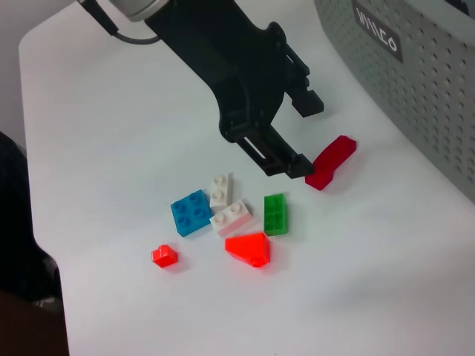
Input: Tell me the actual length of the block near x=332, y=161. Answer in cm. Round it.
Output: roughly 5cm
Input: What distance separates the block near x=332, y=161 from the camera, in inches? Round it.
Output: roughly 14in
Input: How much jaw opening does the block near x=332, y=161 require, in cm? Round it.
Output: roughly 2cm
